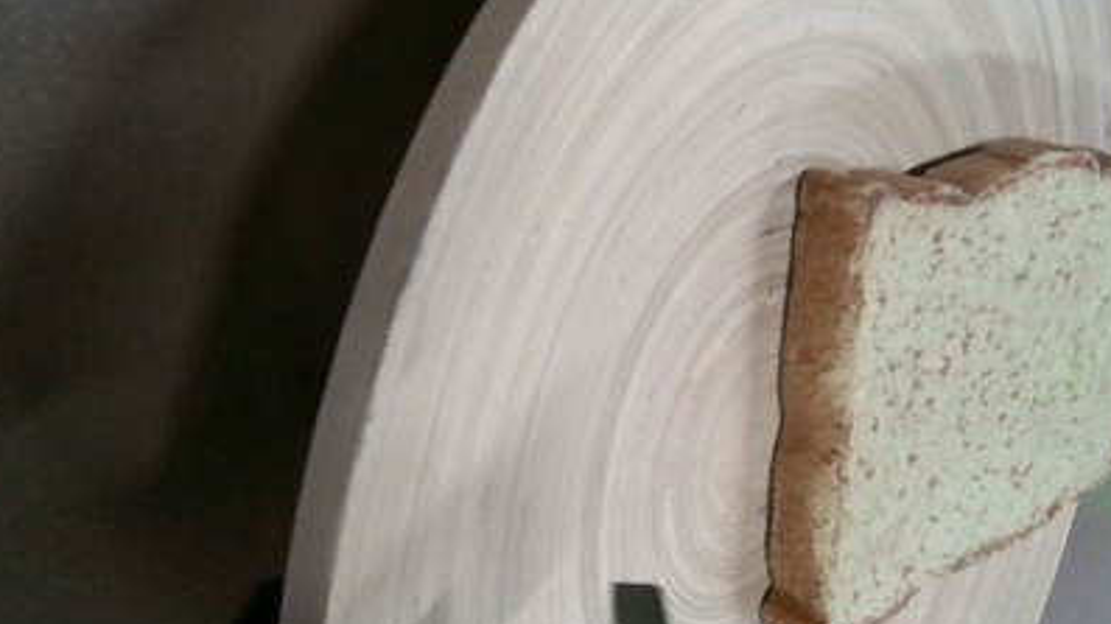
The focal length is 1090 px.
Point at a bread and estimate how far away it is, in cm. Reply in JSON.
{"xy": [975, 303], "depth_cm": 26.3}
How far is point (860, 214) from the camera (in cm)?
23.0
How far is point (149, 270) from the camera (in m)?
0.149
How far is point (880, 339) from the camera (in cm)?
24.2
